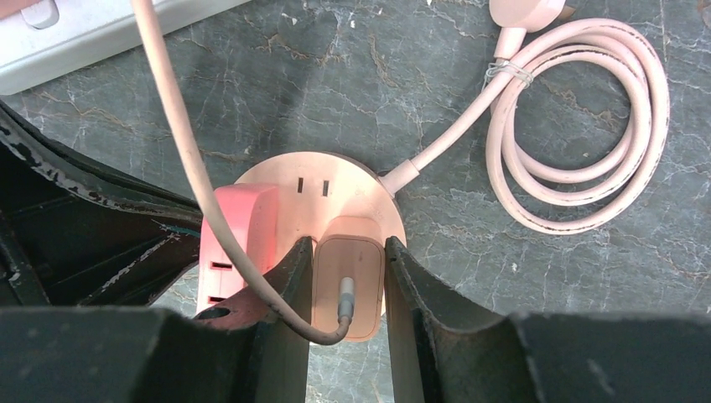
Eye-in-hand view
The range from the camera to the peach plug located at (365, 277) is 13.8 cm.
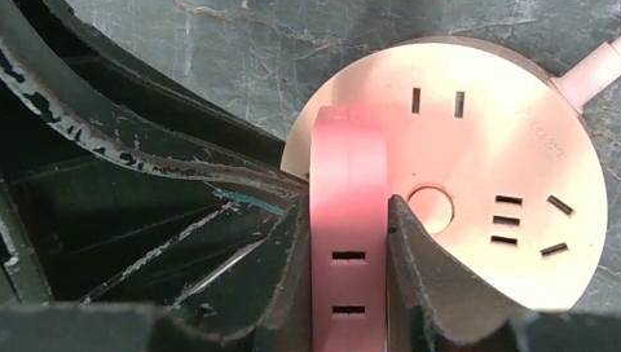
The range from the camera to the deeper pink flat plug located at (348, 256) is 12.2 cm.
